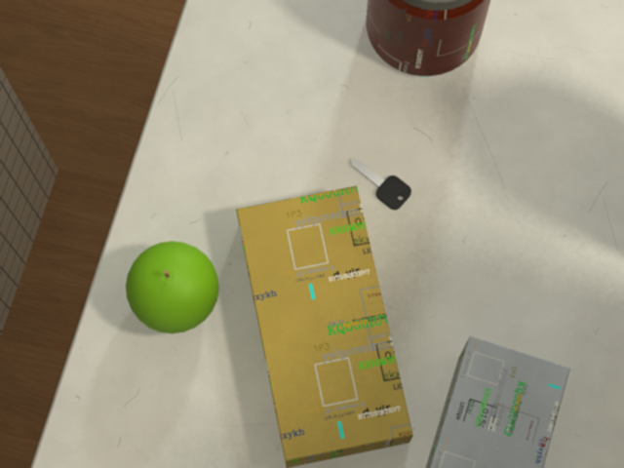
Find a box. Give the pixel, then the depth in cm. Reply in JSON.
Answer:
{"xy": [323, 327], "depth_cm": 85.9}

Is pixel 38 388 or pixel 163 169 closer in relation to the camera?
pixel 163 169

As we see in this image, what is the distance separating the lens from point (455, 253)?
2.991 feet

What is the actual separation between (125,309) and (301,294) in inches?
5.12

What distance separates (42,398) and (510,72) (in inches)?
40.79

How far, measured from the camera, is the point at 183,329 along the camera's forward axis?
86.2 centimetres

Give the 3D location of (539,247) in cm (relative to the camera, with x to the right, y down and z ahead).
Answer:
(16.3, 0.9, 91.3)

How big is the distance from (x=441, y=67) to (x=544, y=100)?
0.082 meters

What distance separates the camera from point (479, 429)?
0.803 m

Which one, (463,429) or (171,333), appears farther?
(171,333)

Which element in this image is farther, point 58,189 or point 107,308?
point 58,189

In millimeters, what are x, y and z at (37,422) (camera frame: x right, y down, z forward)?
(-379, 261, 1767)

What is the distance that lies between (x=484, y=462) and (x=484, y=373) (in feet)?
0.184

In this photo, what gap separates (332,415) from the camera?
84.1 centimetres

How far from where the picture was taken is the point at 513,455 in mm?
798

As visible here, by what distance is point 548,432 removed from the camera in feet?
2.631

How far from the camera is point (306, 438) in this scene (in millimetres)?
837

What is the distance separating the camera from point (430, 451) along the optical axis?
0.867 metres
